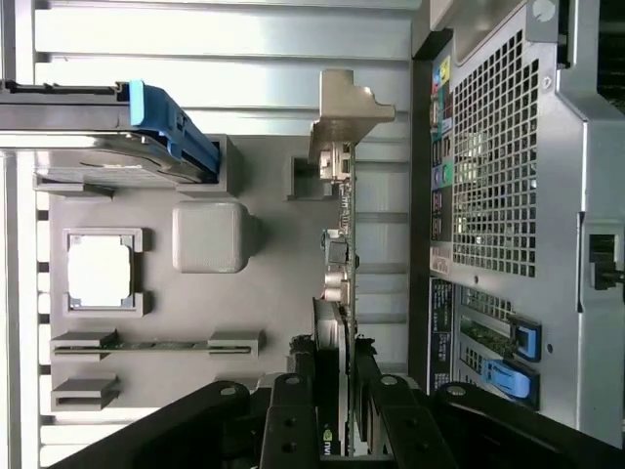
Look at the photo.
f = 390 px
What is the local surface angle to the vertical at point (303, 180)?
Roughly 67°
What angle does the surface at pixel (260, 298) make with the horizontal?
Roughly 2°
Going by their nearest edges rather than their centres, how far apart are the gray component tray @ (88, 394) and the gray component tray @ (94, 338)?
Roughly 1.7 cm
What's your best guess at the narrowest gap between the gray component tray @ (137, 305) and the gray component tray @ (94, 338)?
Roughly 1.2 cm
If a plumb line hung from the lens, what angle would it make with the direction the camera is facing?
Roughly 1°
